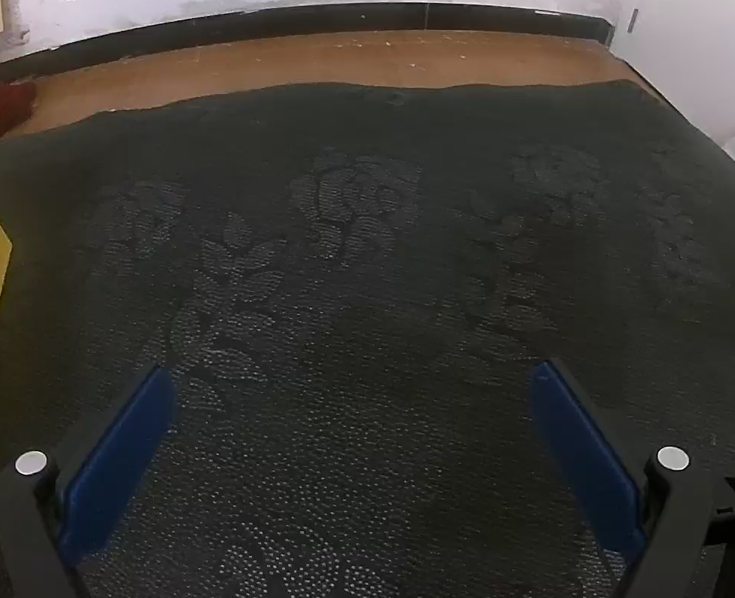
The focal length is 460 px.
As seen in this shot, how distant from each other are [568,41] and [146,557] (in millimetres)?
1952

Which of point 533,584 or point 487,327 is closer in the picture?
point 533,584

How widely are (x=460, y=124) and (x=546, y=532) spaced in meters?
0.305

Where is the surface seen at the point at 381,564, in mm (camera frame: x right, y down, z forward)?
(7, 118, 180)

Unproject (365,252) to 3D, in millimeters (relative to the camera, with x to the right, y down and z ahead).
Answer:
(-1, -28, 276)

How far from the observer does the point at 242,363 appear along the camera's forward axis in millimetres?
231

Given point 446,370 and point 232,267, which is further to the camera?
point 232,267

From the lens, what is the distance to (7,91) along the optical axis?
0.998 metres

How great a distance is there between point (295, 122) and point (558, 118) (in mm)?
239

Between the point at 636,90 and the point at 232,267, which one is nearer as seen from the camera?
the point at 232,267

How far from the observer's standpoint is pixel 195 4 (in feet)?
3.848

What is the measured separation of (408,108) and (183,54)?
1256 millimetres

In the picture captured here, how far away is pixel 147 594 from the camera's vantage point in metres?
0.160

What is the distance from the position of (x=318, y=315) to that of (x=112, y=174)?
202mm

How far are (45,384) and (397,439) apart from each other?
19.2cm

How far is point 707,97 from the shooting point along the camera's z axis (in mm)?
1112

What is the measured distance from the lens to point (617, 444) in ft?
0.267

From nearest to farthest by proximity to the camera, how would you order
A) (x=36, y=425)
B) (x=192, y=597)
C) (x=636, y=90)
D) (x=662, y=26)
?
1. (x=192, y=597)
2. (x=36, y=425)
3. (x=636, y=90)
4. (x=662, y=26)

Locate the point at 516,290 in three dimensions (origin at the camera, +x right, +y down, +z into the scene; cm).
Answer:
(8.9, -0.4, 26.7)

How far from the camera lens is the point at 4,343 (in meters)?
0.218

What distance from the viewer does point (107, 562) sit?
0.164m

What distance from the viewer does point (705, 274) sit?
0.925ft

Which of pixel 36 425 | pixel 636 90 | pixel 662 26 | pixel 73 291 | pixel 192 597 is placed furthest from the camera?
pixel 662 26
